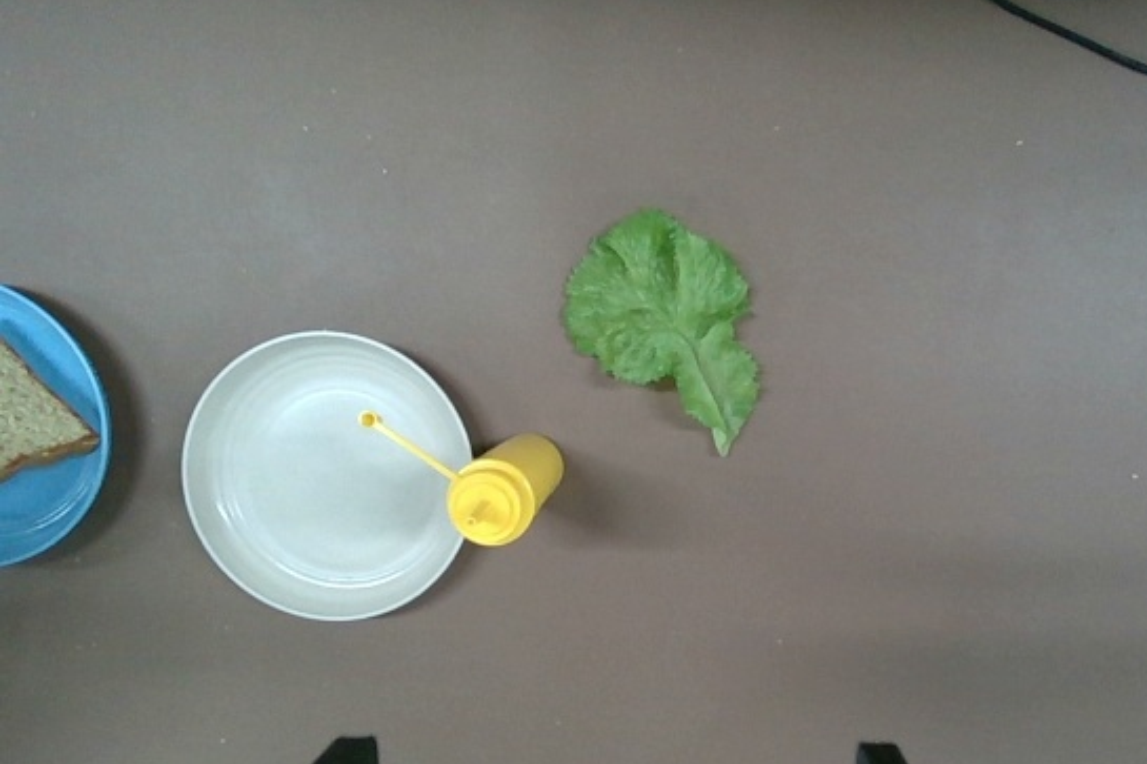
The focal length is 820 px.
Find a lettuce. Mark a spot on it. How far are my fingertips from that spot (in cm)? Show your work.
Where the fingertips would meet: pixel (625, 760), depth ≈ 16.4 cm
Lettuce: pixel (663, 314), depth ≈ 54.9 cm
Ahead = object depth - fingertip depth = 54.9 - 16.4 = 38.5 cm
Right of the fingertips ≈ 0.1 cm
Down from the fingertips ≈ -16.0 cm
Distance = √(ahead² + right² + down²) = √(38.5² + 0.1² + (-16.0)²) = 41.7 cm
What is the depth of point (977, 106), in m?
0.550
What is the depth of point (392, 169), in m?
0.548
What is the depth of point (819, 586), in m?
0.593
